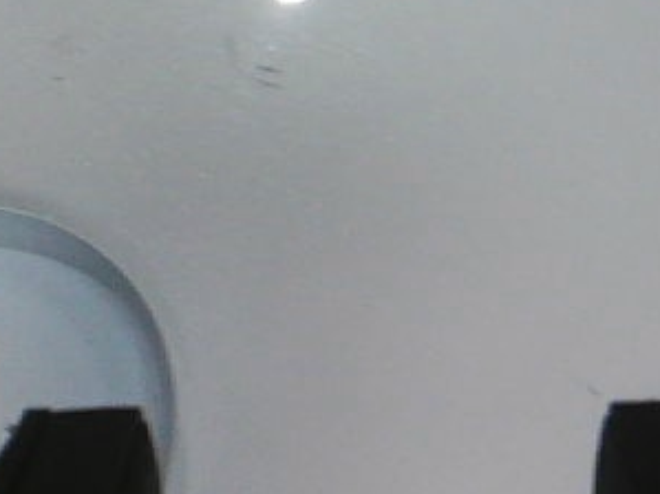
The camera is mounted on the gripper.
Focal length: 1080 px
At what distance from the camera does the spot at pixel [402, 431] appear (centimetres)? 43.9
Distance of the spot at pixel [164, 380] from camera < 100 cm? yes
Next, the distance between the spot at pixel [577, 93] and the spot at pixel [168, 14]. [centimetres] 18.5
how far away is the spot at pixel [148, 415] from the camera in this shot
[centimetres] 43.7
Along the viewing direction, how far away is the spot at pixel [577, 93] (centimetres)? 48.0
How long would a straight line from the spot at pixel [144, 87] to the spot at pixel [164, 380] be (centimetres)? 12.9
